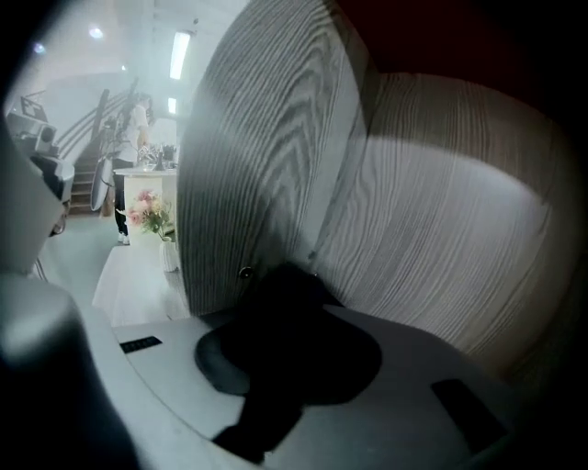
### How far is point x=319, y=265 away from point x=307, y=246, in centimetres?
4.6 centimetres

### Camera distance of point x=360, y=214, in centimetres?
12.4 centimetres

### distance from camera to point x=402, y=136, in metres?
0.088 metres

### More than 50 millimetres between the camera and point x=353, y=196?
Yes

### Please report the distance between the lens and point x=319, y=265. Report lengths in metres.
0.149 metres

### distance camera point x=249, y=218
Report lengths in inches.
2.6 inches

